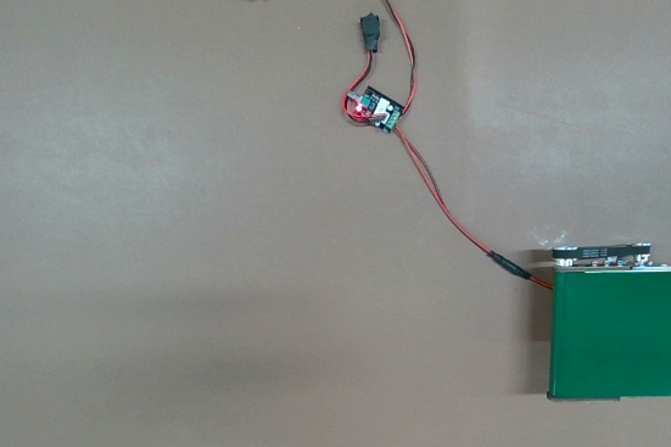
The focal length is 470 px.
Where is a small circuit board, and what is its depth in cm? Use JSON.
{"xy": [384, 112], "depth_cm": 54.9}
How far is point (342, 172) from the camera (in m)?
0.571
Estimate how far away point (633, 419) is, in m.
0.626
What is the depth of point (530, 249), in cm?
58.6
